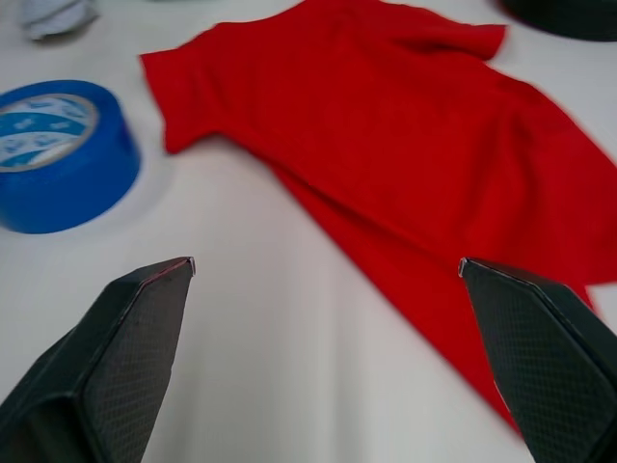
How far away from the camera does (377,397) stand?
0.596 ft

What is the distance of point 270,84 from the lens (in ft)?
1.135

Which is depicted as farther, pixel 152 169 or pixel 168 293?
pixel 152 169

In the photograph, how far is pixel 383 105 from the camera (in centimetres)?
32.9

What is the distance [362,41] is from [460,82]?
112 mm

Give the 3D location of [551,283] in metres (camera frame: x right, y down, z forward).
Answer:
(0.047, 0.010, 0.072)

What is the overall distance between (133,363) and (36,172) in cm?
21.4

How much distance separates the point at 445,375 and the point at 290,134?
0.668 feet

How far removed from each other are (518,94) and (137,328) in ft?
1.202

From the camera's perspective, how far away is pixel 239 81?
348 millimetres

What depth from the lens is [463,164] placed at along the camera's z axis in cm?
28.3

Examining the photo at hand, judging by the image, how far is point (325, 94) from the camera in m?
0.338

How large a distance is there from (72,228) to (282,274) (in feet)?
0.488

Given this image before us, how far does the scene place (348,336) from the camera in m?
0.201

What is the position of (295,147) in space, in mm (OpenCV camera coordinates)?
(-9, -63, 290)

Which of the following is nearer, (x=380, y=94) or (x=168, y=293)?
(x=168, y=293)

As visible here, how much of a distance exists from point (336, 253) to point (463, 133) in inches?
6.25

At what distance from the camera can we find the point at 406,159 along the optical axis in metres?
0.286

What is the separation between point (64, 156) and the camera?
233 mm

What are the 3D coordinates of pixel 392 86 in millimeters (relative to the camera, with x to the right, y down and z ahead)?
(79, -133, 348)

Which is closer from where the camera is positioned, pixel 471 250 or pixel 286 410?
pixel 286 410

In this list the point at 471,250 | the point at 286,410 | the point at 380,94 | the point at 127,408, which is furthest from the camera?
the point at 380,94

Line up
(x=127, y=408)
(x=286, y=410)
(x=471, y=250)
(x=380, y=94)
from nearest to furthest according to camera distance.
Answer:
(x=127, y=408) → (x=286, y=410) → (x=471, y=250) → (x=380, y=94)
